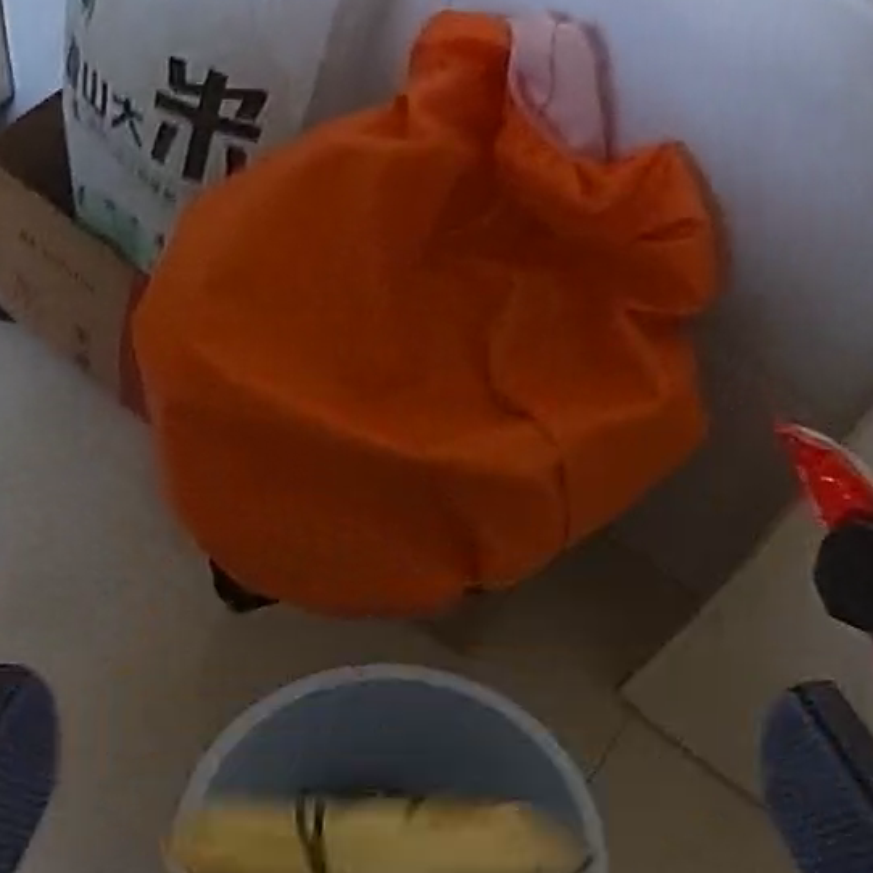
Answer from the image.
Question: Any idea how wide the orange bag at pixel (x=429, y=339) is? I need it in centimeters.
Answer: Approximately 38.4 cm

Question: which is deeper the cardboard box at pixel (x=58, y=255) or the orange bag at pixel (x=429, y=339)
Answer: The cardboard box

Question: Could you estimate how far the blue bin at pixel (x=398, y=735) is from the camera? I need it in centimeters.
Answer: Approximately 64.8 cm

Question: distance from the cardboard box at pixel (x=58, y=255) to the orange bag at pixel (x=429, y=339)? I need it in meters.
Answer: Approximately 0.412 m

